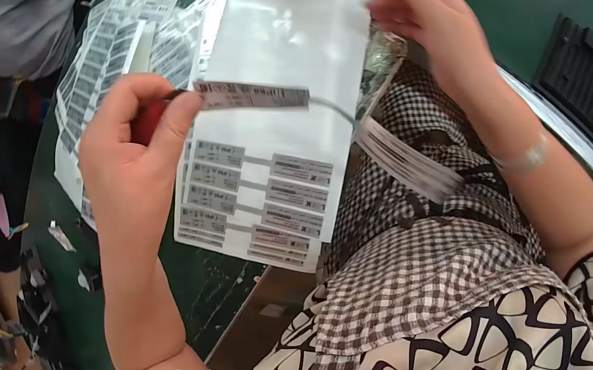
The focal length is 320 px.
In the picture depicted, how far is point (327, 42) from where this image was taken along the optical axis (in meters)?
0.322

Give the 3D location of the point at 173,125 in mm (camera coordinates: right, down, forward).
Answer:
(-71, -34, 172)

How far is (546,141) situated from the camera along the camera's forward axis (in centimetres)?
19.7

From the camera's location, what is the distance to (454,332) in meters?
0.161

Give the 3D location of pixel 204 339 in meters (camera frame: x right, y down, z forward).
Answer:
(-0.131, 0.219, 0.396)

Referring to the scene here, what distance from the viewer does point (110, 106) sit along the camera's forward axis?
14.9cm

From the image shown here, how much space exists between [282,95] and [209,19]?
0.928 feet

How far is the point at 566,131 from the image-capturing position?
10.69 inches

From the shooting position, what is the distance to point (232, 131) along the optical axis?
0.363 meters

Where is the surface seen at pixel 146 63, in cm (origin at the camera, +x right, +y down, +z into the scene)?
(-22.0, -17.6, 39.8)

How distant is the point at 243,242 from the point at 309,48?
236mm

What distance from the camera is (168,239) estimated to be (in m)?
0.402

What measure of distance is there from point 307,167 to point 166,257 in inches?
9.40

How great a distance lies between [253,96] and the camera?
0.589ft

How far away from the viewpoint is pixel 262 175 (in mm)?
352

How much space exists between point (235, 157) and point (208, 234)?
10.4 centimetres
